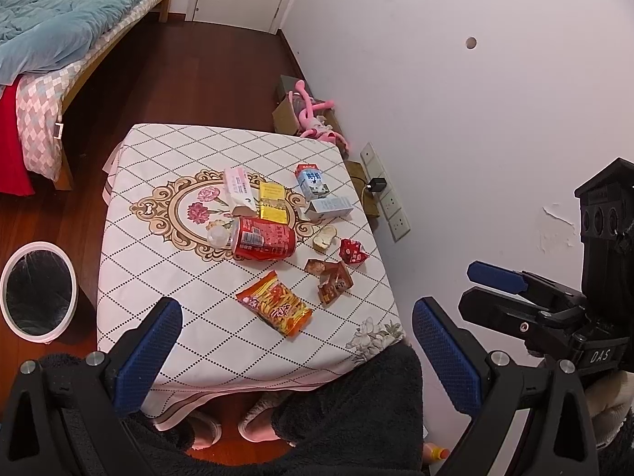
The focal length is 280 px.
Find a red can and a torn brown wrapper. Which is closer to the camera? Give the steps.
Red can: pixel (254, 238), depth ~ 45.4 cm
Torn brown wrapper: pixel (335, 279), depth ~ 51.6 cm
Comparison: 45.4 < 51.6
Closer: red can
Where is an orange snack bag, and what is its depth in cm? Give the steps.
Pixel: (269, 297)
Edge pixels: (254, 284), (298, 330)
Size in the image = sqrt((298 - 254)**2 + (330 - 284)**2) = 64 px
True size ~ 10.7 cm
Depth = focal length * true size / size in the image = 280 * 10.7 / 64 = 46.8 cm
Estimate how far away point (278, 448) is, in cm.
62.7
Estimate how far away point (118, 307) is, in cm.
35.5
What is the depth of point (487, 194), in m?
0.65
